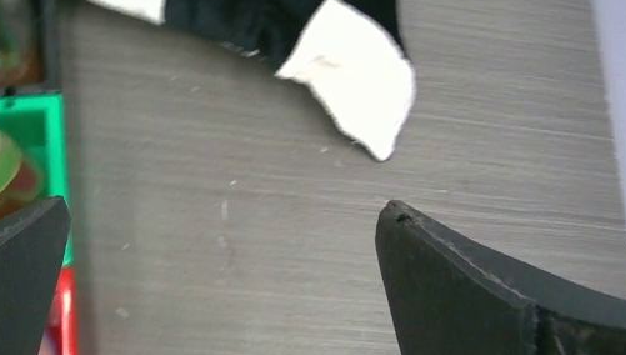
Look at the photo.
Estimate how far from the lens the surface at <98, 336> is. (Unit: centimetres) 39.5 cm
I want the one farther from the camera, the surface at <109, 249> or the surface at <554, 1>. the surface at <554, 1>
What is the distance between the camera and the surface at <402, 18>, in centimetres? 54.9 cm
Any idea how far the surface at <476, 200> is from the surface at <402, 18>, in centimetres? 19.0 cm
